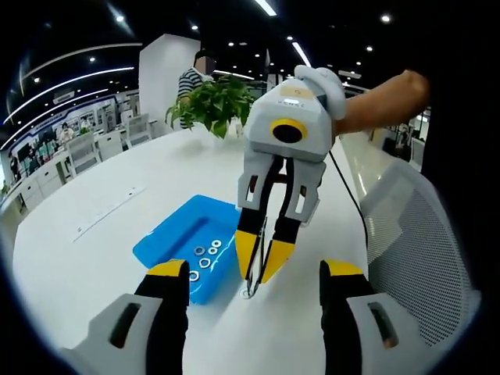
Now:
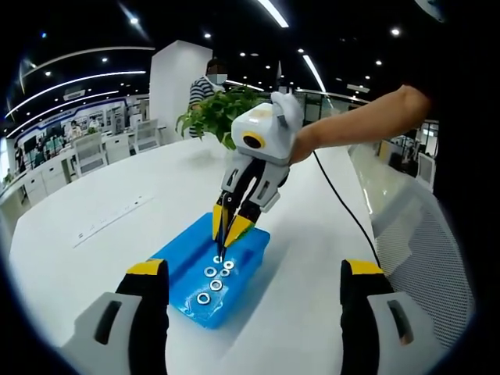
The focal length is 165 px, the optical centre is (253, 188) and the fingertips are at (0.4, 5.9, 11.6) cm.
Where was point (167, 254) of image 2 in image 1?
[158, 234]
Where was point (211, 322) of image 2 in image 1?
[197, 297]
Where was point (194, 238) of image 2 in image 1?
[183, 220]
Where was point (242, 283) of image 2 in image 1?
[229, 261]
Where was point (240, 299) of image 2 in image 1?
[227, 276]
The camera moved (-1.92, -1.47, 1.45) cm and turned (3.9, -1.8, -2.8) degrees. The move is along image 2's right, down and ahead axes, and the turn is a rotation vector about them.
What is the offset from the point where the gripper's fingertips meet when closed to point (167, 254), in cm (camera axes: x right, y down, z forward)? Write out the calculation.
Same point in image 1: (158, 234)
Lens distortion: too large to triangulate
Depth ≈ 20.4 cm
Right of the camera ≈ -12.5 cm
Down from the camera ≈ 9.7 cm
Offset = (right, down, depth) - fingertips = (-12.5, 9.7, 20.4) - (0.4, 5.9, 11.6) = (-12.9, 3.8, 8.8) cm
If I closed now, would that point be between the fingertips? no
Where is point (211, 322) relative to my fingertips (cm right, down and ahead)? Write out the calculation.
Same point in image 1: (197, 297)
Lens distortion: too large to triangulate
Depth ≈ 12.7 cm
Right of the camera ≈ -4.4 cm
Down from the camera ≈ 14.1 cm
Offset = (right, down, depth) - fingertips = (-4.4, 14.1, 12.7) - (0.4, 5.9, 11.6) = (-4.8, 8.2, 1.1) cm
If I closed now, would that point be between the fingertips? no
